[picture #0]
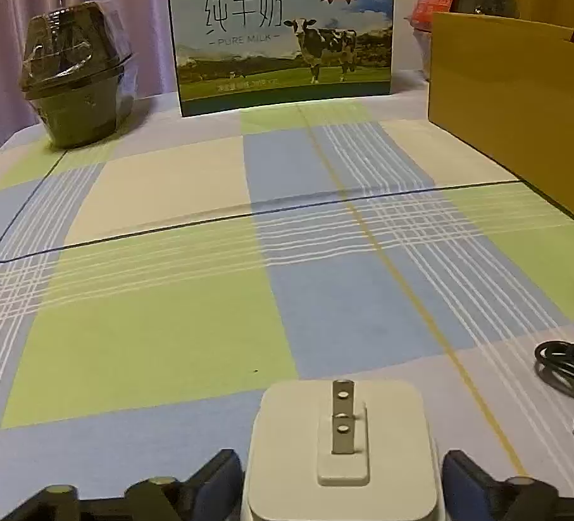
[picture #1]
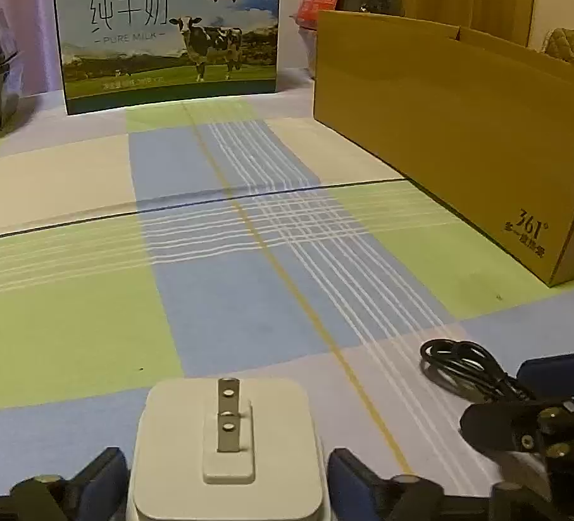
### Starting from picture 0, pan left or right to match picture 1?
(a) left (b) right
(b) right

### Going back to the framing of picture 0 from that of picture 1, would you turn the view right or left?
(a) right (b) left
(b) left

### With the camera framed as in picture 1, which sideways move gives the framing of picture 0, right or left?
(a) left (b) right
(a) left

